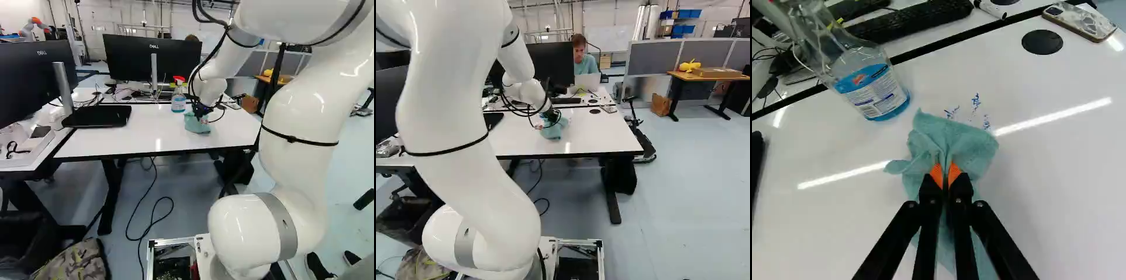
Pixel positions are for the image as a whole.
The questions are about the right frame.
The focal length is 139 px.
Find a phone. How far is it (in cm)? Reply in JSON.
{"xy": [1081, 21], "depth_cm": 31.5}
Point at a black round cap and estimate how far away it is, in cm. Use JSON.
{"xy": [1042, 43], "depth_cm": 32.3}
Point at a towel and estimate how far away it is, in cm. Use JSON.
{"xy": [956, 140], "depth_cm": 15.8}
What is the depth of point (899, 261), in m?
0.103
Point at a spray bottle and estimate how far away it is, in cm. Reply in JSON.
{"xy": [875, 87], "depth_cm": 24.3}
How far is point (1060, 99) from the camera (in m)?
0.266
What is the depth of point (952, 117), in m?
0.292
